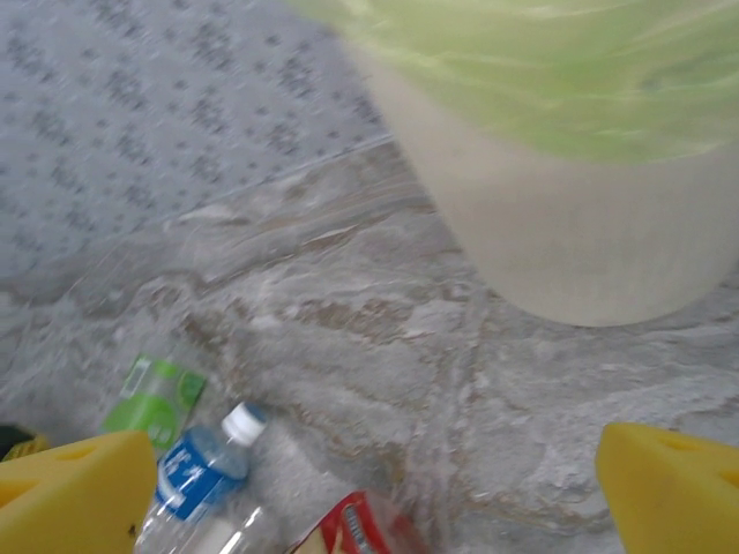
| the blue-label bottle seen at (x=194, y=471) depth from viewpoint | 33.7 centimetres |
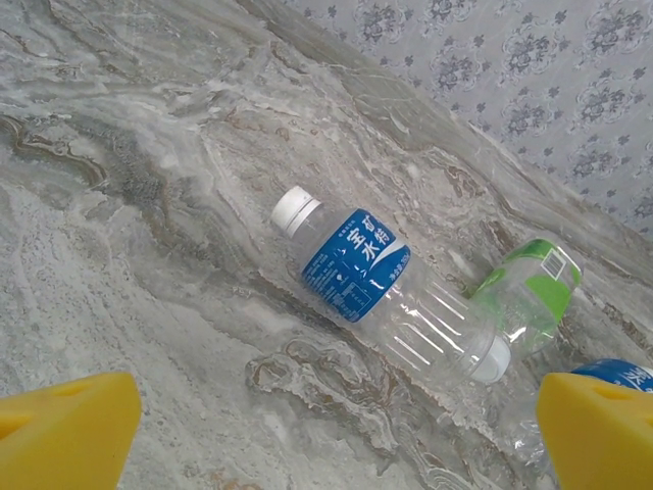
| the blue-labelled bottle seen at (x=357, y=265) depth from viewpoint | 23.8 centimetres |
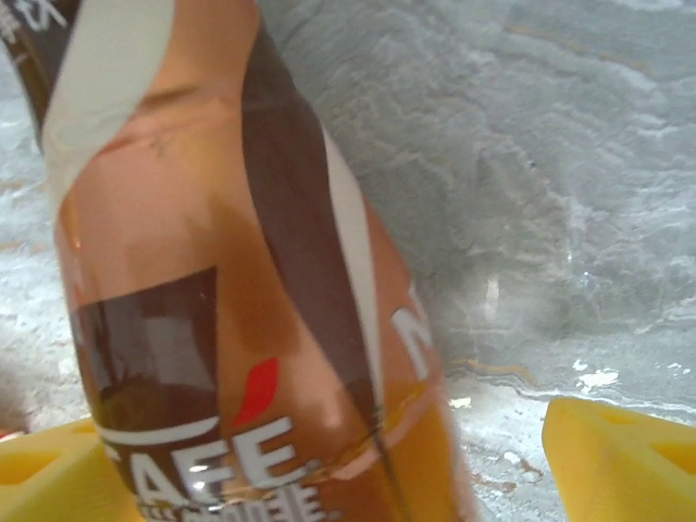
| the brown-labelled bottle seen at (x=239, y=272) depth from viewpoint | 5.7 centimetres |
